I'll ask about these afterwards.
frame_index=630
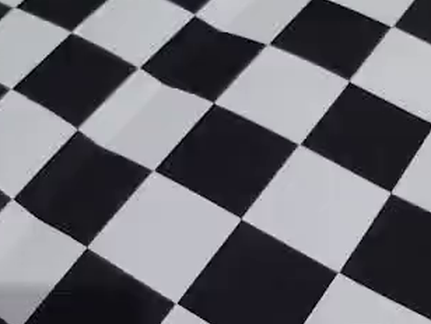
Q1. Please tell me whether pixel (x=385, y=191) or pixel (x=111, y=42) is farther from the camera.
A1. Pixel (x=111, y=42)

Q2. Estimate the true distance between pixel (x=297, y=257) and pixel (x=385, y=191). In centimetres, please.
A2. 2.2 cm

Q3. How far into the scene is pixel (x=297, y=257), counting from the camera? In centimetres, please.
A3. 13.4 cm

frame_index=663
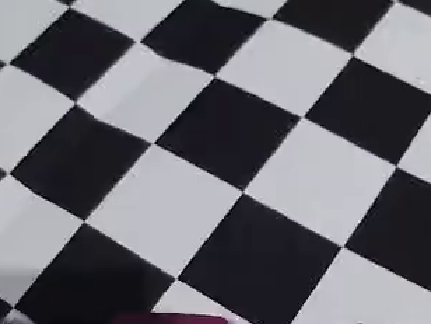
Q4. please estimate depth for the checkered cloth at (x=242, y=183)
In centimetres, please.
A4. 13.8 cm

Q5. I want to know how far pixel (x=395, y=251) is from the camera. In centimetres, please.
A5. 12.7 cm

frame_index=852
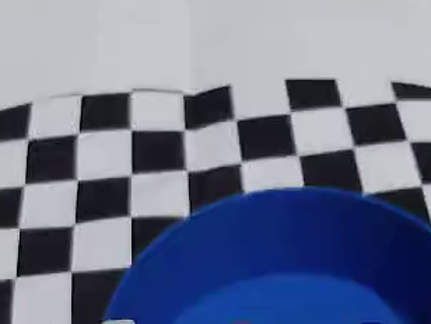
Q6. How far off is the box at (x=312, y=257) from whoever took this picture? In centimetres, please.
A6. 23.2 cm

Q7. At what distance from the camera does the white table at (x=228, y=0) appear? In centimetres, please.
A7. 33.5 cm

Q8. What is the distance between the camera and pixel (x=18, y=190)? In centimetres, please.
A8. 26.9 cm

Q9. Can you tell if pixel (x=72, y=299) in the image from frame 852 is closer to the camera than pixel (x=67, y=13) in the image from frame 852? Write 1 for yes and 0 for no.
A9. 1

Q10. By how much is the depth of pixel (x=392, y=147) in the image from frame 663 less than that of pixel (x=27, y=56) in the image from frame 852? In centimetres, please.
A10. 17.7 cm

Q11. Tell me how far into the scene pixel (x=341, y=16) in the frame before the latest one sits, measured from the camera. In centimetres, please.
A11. 16.2 cm

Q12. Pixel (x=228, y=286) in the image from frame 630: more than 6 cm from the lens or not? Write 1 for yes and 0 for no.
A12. 1

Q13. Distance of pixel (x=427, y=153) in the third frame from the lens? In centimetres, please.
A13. 26.8 cm

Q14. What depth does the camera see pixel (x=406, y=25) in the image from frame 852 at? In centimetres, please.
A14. 31.9 cm

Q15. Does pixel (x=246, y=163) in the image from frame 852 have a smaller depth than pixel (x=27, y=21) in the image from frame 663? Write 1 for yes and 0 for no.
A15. 0

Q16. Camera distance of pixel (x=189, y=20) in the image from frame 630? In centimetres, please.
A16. 17.3 cm

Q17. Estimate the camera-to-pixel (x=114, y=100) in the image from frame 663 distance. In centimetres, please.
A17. 15.1 cm

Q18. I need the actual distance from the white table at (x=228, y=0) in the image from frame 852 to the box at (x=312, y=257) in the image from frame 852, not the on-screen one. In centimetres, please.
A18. 14.6 cm

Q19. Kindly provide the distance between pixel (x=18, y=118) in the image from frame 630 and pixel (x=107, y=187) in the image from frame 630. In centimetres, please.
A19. 2.8 cm

